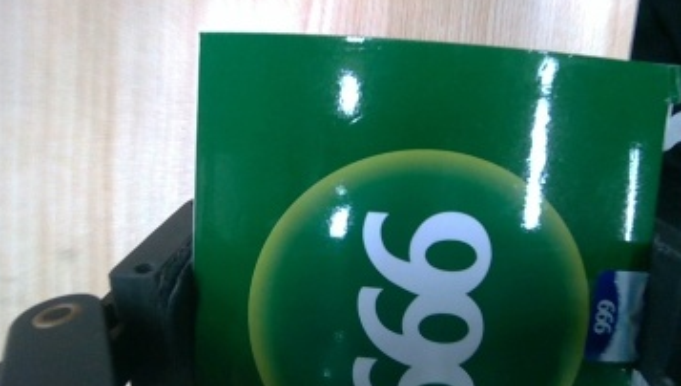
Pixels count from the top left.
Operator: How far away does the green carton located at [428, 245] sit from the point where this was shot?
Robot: 2.6 in
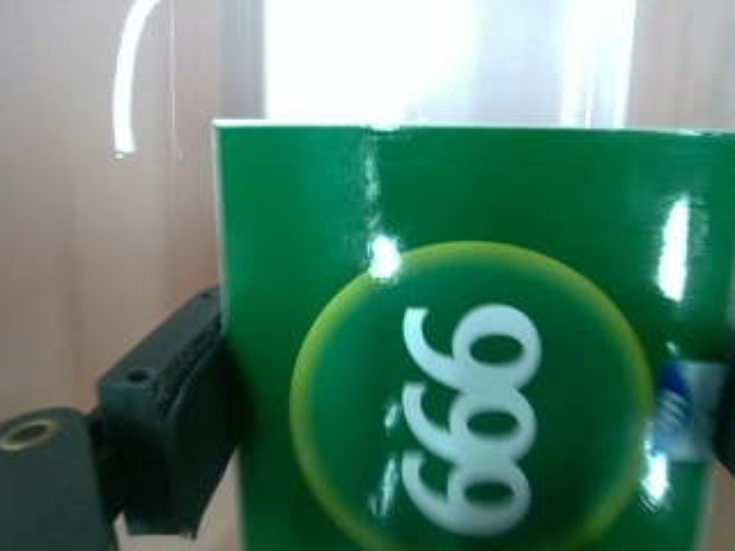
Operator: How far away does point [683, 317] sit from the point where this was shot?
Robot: 2.7 in
